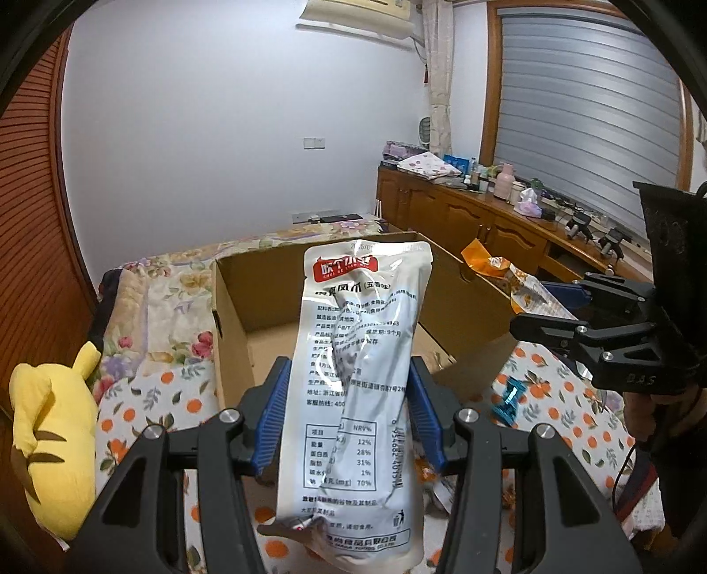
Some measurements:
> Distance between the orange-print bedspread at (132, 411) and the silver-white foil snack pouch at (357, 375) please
Around 32 cm.
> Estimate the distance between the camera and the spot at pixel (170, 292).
Around 87 cm.
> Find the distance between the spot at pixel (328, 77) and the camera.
Around 153 cm.
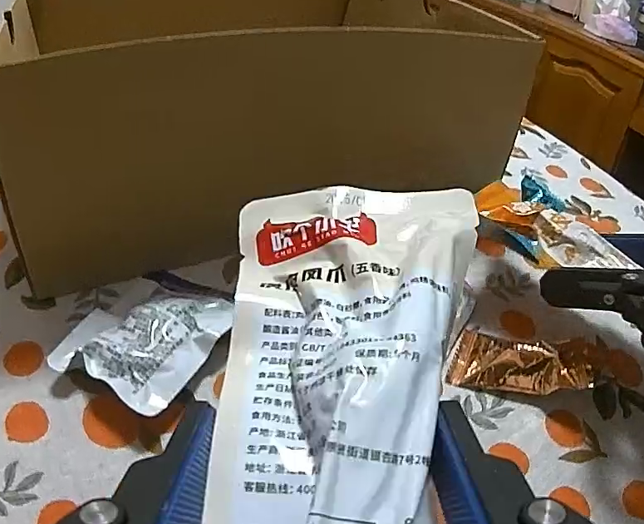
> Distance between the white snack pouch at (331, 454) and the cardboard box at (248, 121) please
Around 16 cm.
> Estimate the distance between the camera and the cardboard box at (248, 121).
Around 22 cm.
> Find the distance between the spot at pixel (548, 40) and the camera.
Around 132 cm.
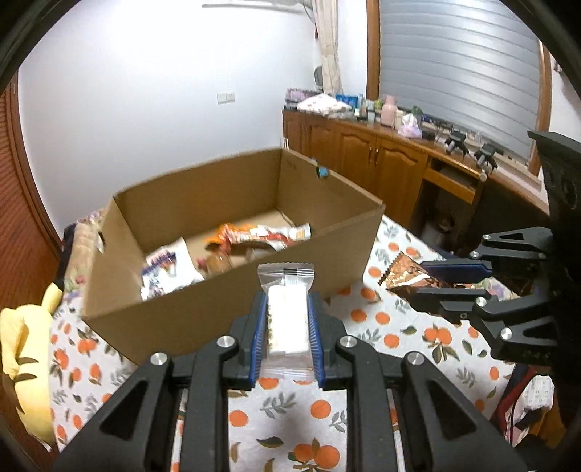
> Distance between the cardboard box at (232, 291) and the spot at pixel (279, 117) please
Around 227 cm.
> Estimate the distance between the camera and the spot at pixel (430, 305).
Around 11 cm.
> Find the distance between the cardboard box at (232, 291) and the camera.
Around 17 cm.
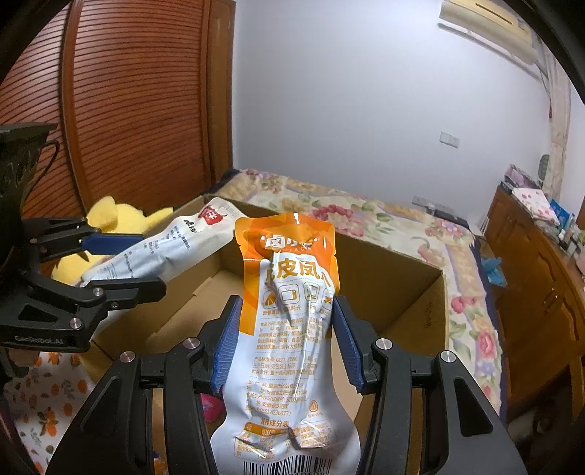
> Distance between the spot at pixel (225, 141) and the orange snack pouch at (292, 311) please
Around 212 cm.
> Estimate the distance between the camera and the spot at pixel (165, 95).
Around 71 cm.
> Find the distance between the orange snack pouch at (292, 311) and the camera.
Around 10 cm.
